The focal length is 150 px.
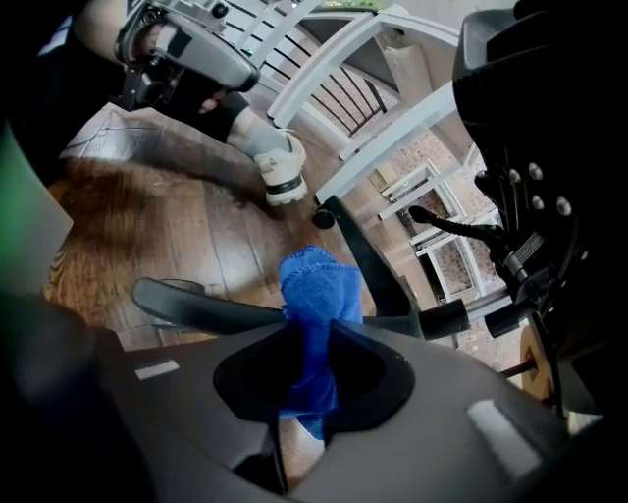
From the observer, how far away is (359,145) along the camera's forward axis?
1064 millimetres

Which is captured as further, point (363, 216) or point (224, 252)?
point (363, 216)

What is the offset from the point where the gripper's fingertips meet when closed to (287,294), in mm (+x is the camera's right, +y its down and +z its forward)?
(-14, -18, 0)

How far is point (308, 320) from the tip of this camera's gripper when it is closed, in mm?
8

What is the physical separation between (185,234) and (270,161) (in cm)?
18.9

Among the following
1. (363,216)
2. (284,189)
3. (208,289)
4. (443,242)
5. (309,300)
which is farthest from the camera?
(443,242)

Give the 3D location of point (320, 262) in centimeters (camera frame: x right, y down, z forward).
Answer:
(0.4, 1.2, 11.9)

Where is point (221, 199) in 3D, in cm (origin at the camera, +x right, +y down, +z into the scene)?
(-18.0, -9.1, 24.7)

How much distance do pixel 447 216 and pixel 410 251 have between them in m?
1.10

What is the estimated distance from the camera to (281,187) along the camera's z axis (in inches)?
11.29

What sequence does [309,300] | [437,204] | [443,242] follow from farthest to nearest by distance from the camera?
[437,204]
[443,242]
[309,300]

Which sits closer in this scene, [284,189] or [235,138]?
[235,138]

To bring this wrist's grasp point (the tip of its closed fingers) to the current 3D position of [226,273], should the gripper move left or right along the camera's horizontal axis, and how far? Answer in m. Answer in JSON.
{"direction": "left", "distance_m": 0.128}

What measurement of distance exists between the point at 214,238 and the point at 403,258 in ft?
3.84

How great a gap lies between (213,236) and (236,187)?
13.6cm

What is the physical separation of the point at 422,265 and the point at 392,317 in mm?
1979

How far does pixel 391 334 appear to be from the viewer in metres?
0.07

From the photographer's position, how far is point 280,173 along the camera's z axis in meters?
0.27

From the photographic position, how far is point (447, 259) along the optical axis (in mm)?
1800

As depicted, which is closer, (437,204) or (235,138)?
(235,138)

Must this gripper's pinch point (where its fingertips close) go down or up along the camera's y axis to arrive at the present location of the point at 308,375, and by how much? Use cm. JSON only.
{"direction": "down", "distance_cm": 4.5}

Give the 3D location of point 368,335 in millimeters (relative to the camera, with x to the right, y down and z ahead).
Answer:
(28, 47, 70)

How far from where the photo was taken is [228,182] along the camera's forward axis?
27.4 cm

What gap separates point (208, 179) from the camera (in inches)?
9.55

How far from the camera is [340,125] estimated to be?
7.004ft

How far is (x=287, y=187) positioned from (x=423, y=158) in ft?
8.76

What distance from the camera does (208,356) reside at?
0.04 m
